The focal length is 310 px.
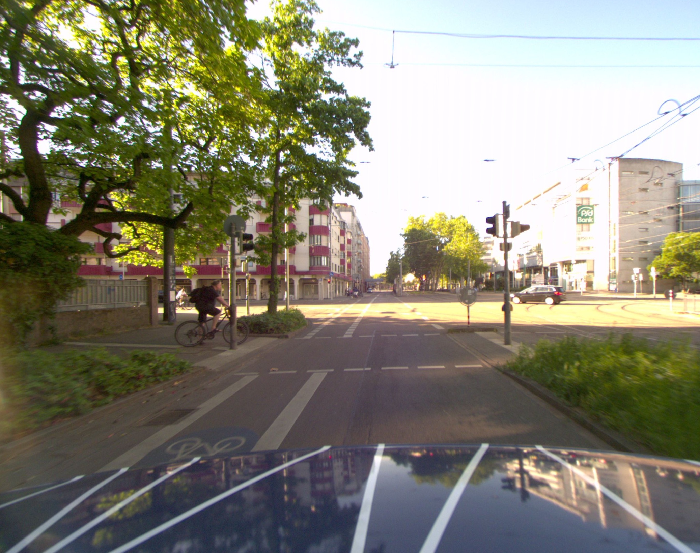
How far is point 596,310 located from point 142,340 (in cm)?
2281

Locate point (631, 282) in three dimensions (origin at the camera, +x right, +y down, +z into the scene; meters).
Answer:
(52.22, 0.98, 51.59)

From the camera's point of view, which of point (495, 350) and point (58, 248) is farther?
point (58, 248)

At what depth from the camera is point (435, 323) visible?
1307 cm

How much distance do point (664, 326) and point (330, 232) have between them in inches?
1464

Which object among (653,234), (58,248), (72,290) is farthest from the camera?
(653,234)

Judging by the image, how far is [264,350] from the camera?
29.0 ft

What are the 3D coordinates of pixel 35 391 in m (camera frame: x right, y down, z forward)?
(-3.56, 1.34, 3.87)

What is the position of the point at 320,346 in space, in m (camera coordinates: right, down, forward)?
(-0.83, 2.09, 9.21)

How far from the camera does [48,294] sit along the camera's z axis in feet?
26.1

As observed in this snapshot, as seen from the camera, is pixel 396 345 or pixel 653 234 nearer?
pixel 396 345

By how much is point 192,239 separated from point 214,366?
23.7 ft

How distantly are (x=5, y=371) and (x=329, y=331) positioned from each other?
8.56m

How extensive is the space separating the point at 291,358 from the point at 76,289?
6.06 metres

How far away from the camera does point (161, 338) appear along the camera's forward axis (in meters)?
10.4

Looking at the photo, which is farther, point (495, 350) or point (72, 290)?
point (72, 290)

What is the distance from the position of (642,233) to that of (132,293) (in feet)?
244

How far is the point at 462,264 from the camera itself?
59.3 m

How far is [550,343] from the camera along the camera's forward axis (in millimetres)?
8098

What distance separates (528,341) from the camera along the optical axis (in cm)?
832

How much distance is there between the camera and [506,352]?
692cm

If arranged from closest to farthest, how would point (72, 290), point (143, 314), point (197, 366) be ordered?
point (197, 366) → point (72, 290) → point (143, 314)

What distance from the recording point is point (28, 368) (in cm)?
495
